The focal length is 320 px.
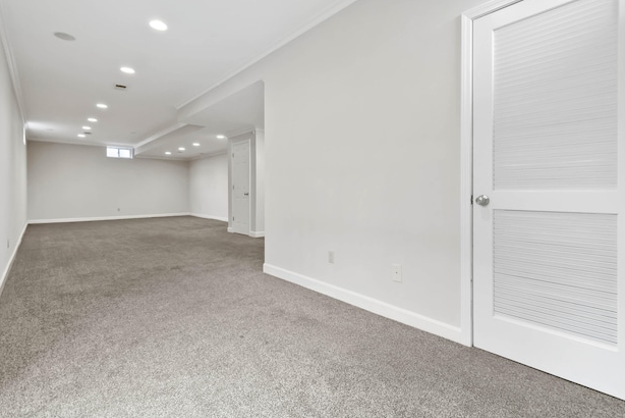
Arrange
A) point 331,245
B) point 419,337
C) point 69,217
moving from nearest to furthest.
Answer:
1. point 419,337
2. point 331,245
3. point 69,217

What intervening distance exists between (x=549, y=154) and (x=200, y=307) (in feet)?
8.53

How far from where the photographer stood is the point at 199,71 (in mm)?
4119

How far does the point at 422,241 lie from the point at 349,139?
1025mm

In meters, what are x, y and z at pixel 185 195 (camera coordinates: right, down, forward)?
(-5.05, -0.55, 12.73)

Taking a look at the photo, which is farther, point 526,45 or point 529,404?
point 526,45

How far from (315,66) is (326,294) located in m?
2.09

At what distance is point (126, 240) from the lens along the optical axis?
6.37 metres

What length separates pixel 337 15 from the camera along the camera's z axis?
270 cm

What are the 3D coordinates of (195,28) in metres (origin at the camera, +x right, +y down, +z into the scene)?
(-1.11, -1.72, 3.03)

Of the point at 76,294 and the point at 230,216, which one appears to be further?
the point at 230,216

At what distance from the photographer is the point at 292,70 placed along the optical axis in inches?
126

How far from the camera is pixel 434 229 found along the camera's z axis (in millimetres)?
2089

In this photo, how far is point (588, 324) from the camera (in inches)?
60.6

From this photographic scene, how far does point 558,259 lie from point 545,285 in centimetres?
16

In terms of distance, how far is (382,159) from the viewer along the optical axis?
238 cm

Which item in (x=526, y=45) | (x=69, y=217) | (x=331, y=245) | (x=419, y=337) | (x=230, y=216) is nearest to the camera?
(x=526, y=45)

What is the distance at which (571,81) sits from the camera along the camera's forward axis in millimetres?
1569

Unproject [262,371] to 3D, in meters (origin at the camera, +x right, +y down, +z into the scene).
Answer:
(-0.26, 0.85, 1.67)

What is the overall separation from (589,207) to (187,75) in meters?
4.45

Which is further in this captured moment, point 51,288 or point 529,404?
point 51,288

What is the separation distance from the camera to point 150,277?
11.7ft

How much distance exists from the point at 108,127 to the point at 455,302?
864 centimetres
